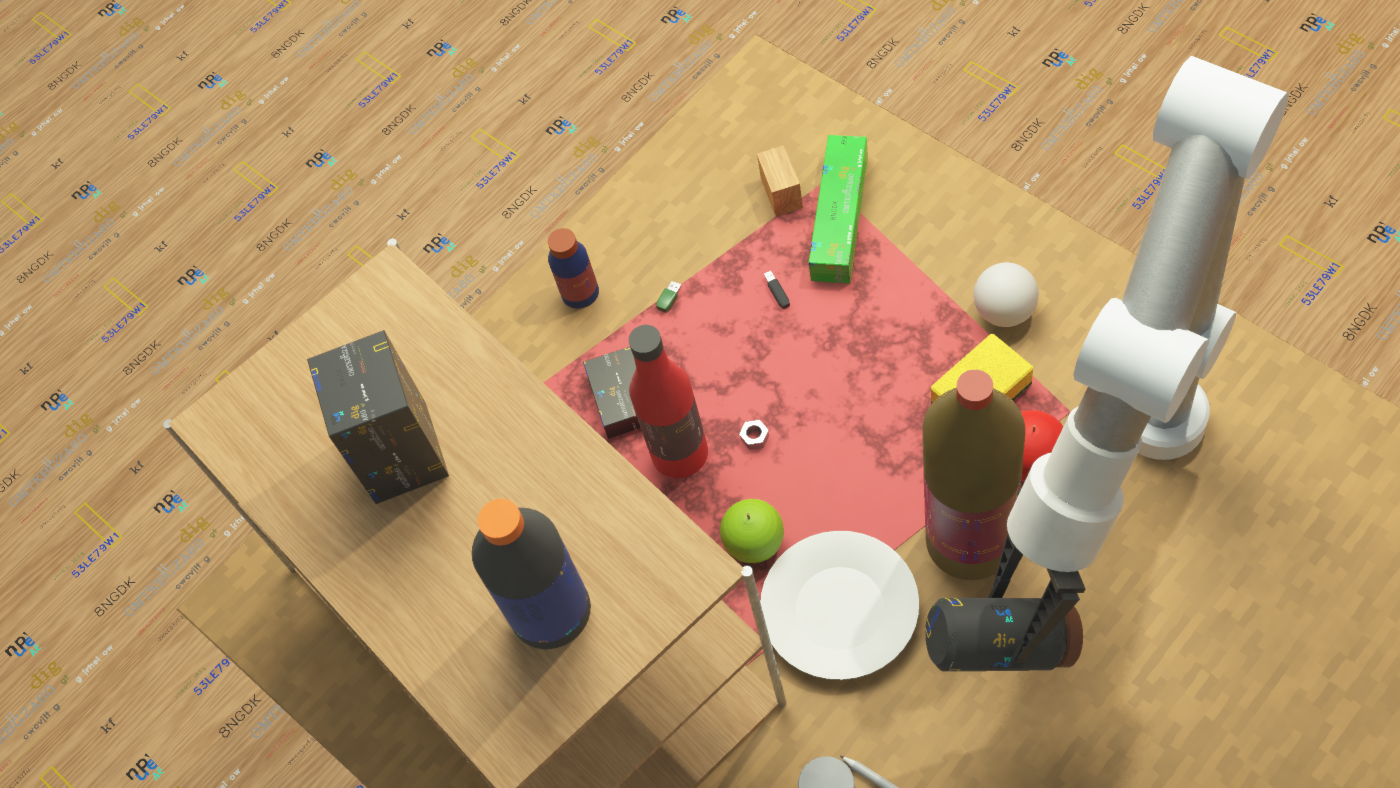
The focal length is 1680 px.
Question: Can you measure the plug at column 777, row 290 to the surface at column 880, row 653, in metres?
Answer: 0.43 m

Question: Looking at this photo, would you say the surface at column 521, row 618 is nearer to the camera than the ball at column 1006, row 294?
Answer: yes

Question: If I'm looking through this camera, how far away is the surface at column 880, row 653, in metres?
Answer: 1.59 m

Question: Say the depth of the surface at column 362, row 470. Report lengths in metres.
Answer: 1.34 m

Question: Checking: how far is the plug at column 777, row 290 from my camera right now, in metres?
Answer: 1.80 m

